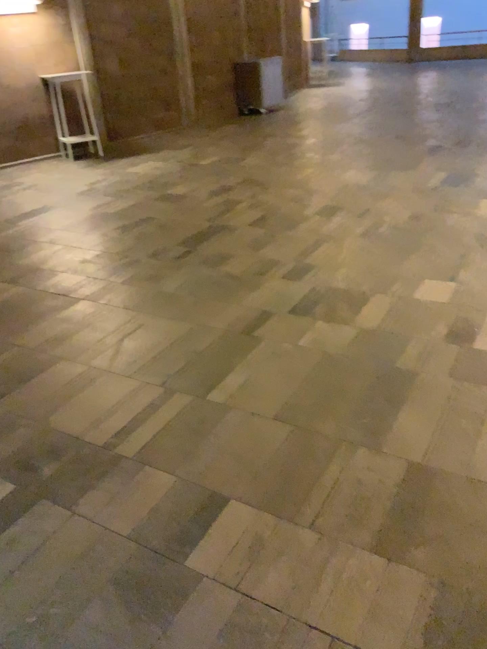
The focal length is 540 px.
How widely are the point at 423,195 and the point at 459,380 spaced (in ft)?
8.89

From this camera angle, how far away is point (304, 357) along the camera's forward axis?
8.99 ft

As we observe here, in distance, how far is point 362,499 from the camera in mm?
1871

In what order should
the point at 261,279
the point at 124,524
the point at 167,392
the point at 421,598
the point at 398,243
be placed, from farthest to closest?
the point at 398,243 → the point at 261,279 → the point at 167,392 → the point at 124,524 → the point at 421,598

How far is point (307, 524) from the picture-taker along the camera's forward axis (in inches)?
70.5

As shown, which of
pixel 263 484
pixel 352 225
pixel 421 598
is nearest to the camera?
pixel 421 598

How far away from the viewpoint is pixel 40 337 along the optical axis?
10.3 ft

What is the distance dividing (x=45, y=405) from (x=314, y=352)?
133cm

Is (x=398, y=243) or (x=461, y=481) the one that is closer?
(x=461, y=481)

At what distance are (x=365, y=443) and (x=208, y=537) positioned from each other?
0.73m

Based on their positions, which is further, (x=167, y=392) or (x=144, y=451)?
(x=167, y=392)

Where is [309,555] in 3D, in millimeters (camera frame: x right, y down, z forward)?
(209, 742, 1688)

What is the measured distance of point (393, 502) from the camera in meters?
1.85

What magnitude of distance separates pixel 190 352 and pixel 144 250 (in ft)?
5.52

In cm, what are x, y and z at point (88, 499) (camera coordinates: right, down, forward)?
(-56, 66, 197)

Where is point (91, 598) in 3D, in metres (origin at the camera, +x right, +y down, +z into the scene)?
(-0.45, 0.84, 1.63)

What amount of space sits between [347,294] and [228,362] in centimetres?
101

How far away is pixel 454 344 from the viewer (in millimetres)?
2738

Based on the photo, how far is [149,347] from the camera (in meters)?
2.94

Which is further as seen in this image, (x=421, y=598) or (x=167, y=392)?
(x=167, y=392)

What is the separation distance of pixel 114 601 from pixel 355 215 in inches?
142

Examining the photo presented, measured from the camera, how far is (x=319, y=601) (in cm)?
154

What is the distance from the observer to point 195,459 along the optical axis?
2.12 metres
